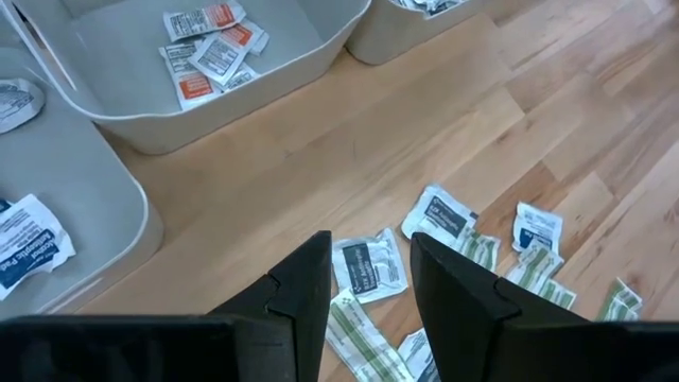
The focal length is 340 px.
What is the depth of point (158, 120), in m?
0.189
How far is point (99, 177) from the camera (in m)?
0.230
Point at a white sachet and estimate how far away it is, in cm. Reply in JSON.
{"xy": [366, 256], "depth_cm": 26.6}
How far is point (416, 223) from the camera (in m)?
0.284
